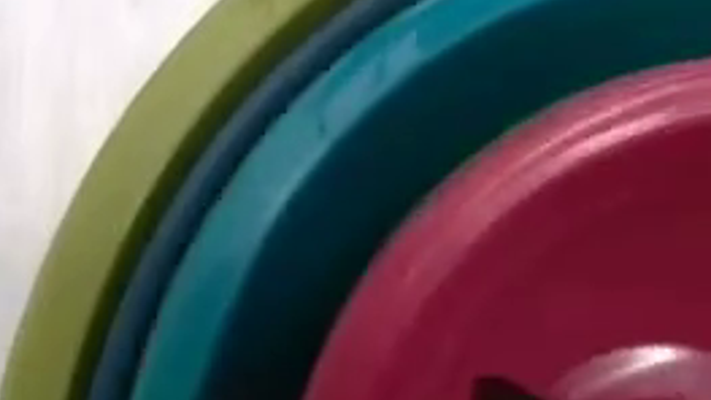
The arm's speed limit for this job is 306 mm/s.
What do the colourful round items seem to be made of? Smooth, glossy plastic
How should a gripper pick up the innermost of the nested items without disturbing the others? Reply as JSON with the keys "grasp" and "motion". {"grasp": "pinch the rim gently", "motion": "lift straight up slowly"}
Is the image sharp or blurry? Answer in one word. Blurry
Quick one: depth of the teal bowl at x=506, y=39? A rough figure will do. 11 centimetres
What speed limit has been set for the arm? 306 mm/s
